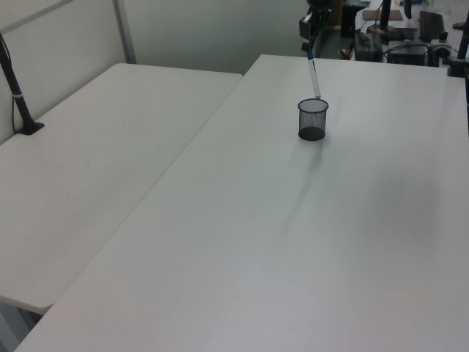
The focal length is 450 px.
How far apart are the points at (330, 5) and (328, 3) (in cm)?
0.9
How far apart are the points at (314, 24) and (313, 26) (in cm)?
1.5
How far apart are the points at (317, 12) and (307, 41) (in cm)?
8.1
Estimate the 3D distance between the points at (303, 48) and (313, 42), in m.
0.03
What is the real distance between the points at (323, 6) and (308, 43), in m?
0.11
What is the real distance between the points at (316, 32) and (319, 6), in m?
0.09
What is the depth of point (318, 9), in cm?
110.3
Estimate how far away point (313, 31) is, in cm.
114.4
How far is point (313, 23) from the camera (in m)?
1.13
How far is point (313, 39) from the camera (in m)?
1.19
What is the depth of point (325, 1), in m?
1.08
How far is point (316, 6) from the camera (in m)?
1.09
